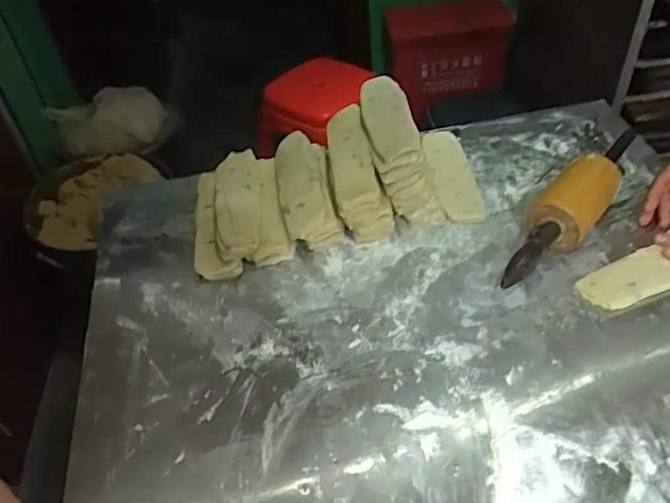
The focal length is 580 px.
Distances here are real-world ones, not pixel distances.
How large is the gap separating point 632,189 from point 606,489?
440 millimetres

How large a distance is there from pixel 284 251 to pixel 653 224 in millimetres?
469

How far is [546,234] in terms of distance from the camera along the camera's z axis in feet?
2.284

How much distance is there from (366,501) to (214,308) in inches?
11.55

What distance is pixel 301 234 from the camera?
0.744 m

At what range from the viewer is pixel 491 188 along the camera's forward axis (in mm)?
816

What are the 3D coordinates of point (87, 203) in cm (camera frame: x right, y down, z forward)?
(-70.0, -13.7, 164.1)

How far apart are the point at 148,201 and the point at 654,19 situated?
1.020 m

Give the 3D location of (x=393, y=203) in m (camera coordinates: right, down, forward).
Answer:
(0.074, -0.061, 0.737)

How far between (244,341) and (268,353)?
0.032 m

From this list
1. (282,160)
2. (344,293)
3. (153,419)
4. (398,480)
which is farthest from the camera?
(282,160)

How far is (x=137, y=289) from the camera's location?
73.3 centimetres

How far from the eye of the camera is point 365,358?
2.075ft

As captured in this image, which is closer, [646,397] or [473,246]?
[646,397]

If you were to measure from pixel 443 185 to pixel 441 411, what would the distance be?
1.131 feet

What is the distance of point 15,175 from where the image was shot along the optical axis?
161.8 centimetres

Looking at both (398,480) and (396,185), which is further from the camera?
(396,185)

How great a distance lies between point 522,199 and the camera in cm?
80.1

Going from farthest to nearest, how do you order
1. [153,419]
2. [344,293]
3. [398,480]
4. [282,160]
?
[282,160] → [344,293] → [153,419] → [398,480]

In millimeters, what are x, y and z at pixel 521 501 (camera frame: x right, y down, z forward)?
(165, 222, 515)

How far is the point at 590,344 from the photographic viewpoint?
0.627 meters

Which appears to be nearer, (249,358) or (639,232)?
(249,358)

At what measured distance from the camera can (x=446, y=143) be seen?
888 mm
